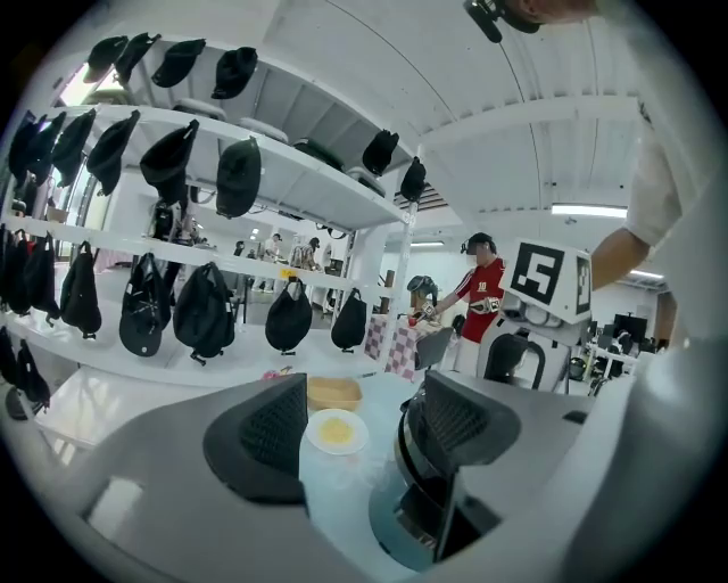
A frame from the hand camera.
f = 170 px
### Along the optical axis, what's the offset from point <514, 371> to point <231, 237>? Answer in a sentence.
Point <231, 237> is farther from the camera than point <514, 371> by 372.0 centimetres.

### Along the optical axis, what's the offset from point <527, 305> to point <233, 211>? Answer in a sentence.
Point <233, 211> is farther from the camera than point <527, 305> by 25.3 centimetres.

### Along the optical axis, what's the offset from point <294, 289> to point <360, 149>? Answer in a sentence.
Point <360, 149> is farther from the camera than point <294, 289> by 34.2 centimetres.

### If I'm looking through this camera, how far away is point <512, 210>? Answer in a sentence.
Point <512, 210> is at a depth of 245.3 centimetres.

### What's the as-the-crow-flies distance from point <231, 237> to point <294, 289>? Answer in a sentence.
The vector from point <231, 237> to point <294, 289> has a length of 503.3 centimetres.

